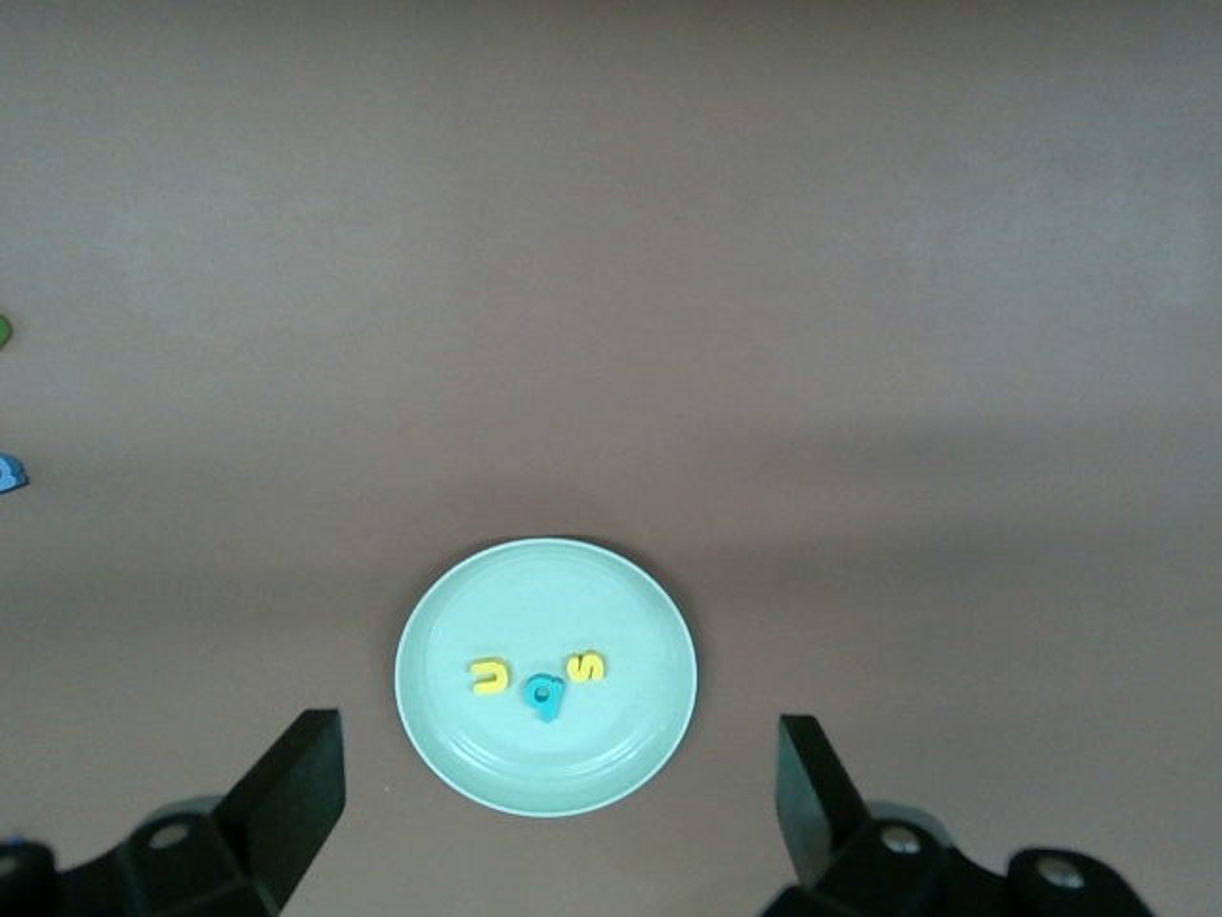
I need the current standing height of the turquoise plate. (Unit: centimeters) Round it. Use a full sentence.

In this pose, the height of the turquoise plate is 2 cm.

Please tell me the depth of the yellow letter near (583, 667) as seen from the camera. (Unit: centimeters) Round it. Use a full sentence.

The z-distance from the camera to the yellow letter near (583, 667) is 50 cm.

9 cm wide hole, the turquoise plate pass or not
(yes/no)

No

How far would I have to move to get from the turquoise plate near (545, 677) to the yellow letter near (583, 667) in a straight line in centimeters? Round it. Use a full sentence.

The actual distance between the turquoise plate near (545, 677) and the yellow letter near (583, 667) is close to 3 cm.

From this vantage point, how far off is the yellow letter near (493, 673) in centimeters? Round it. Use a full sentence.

The depth of the yellow letter near (493, 673) is 50 cm.

